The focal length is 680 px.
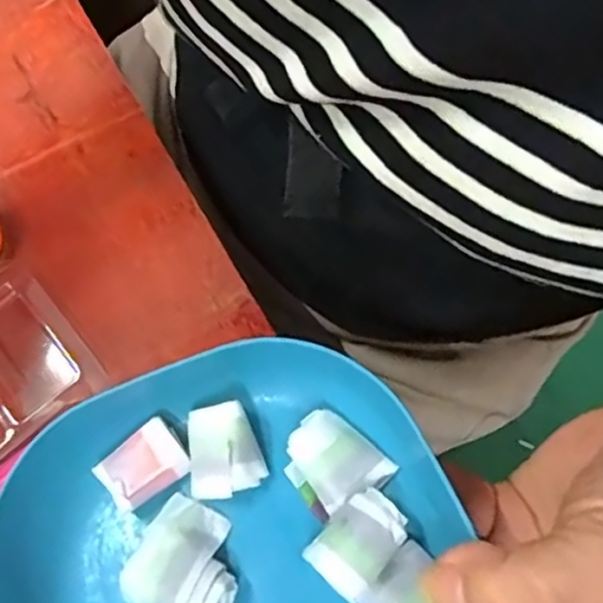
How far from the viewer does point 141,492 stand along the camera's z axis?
0.767 ft

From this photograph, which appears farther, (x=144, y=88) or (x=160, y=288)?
(x=144, y=88)

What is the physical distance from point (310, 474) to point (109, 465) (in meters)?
0.070

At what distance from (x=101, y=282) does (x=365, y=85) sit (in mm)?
165

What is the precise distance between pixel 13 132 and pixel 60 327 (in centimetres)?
11.5

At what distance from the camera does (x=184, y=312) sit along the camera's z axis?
32.1cm

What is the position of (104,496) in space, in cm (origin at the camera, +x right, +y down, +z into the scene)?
(-6.9, 6.8, 23.7)

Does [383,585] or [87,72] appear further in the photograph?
[87,72]

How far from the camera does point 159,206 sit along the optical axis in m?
0.338

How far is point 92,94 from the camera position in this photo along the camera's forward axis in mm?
355

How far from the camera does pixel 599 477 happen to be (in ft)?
0.699

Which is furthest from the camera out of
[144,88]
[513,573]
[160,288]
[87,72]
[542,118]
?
[144,88]

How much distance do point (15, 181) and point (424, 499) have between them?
249 millimetres

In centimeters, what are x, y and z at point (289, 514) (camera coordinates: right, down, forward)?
(-0.5, 7.3, 24.1)

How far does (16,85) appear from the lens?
35.3cm

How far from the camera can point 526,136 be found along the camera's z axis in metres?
0.219

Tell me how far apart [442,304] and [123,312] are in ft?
0.522

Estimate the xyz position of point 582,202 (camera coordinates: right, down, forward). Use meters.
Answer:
(0.089, -0.032, 0.225)

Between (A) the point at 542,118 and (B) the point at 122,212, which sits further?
(B) the point at 122,212

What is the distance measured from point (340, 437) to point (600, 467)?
0.259 ft

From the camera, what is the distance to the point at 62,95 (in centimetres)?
35.4

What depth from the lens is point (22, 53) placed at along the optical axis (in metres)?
0.361

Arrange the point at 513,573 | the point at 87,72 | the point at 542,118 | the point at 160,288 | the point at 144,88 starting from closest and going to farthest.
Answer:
1. the point at 513,573
2. the point at 542,118
3. the point at 160,288
4. the point at 87,72
5. the point at 144,88
